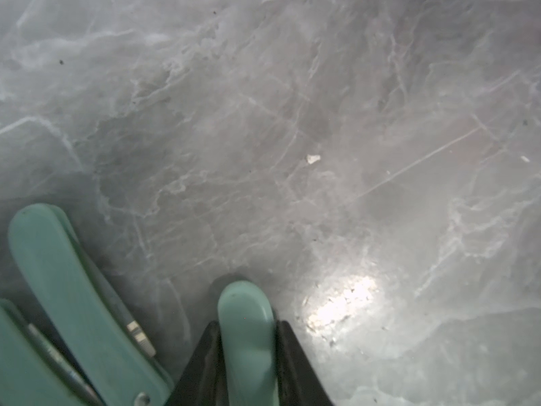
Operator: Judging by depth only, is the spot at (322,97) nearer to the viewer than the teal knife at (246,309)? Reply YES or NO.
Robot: NO.
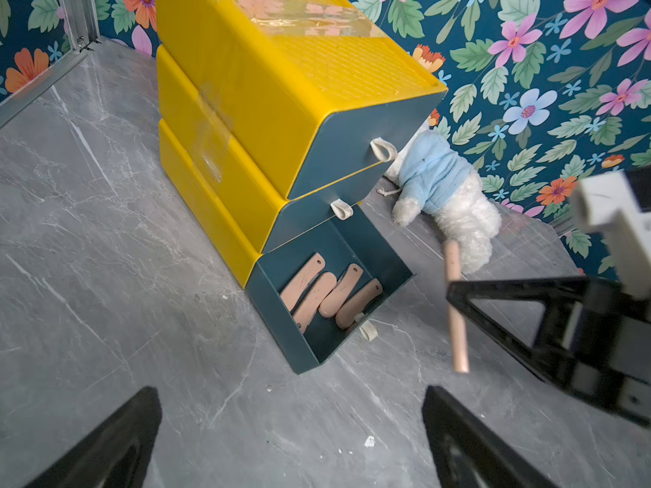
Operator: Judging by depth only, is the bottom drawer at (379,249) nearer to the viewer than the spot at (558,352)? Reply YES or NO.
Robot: NO.
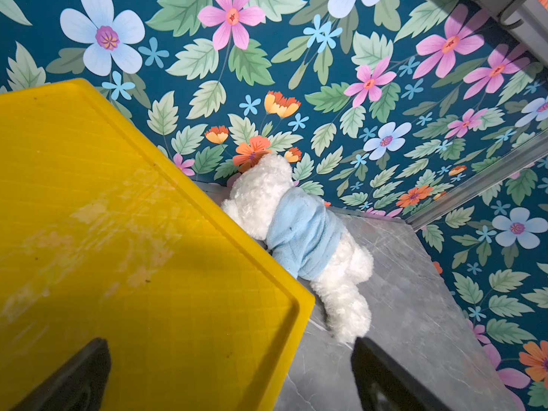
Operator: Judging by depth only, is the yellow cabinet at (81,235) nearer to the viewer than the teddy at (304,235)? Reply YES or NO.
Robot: YES.
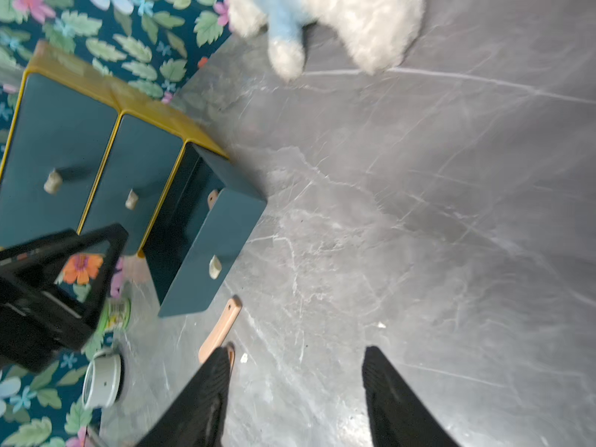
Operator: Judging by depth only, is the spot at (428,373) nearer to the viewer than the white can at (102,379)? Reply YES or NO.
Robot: YES.
